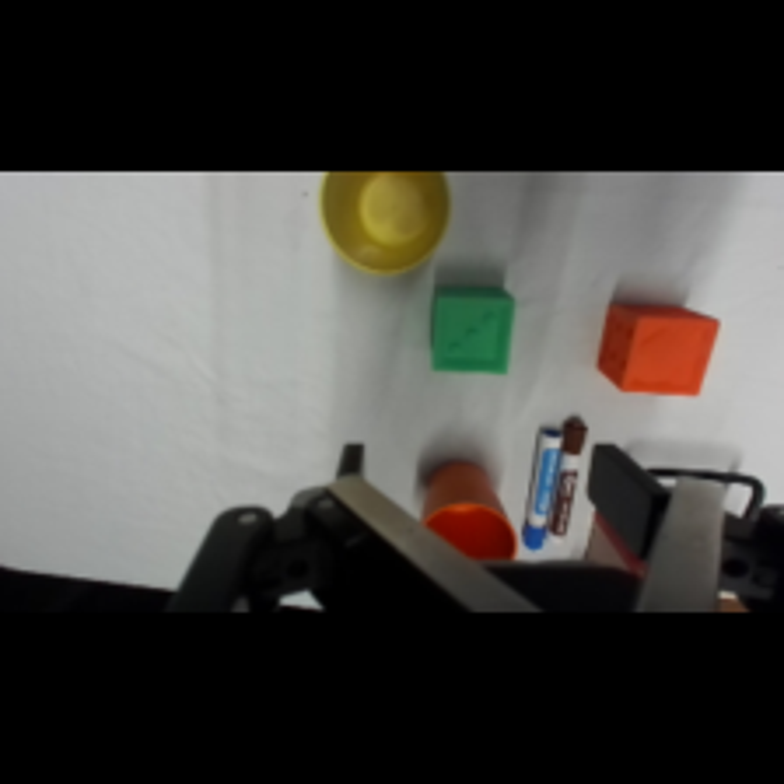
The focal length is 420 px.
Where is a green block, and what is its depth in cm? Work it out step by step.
Location: (470, 327)
Edge pixels: (474, 288), (474, 369)
Apparent size = 369 - 288 = 81 px
Real size ~ 5.8 cm
Depth = focal length * real size / apparent size = 420 * 5.8 / 81 = 30.1 cm
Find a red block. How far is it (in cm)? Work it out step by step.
Location: (649, 348)
Edge pixels: (653, 393), (663, 310)
Apparent size = sqrt((663 - 653)**2 + (393 - 310)**2) = 84 px
Real size ~ 6.0 cm
Depth = focal length * real size / apparent size = 420 * 6.0 / 84 = 30.0 cm
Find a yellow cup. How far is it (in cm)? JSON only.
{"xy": [379, 222], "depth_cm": 32.9}
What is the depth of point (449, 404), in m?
0.38
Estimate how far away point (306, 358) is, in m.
0.37
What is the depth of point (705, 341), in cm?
29.3
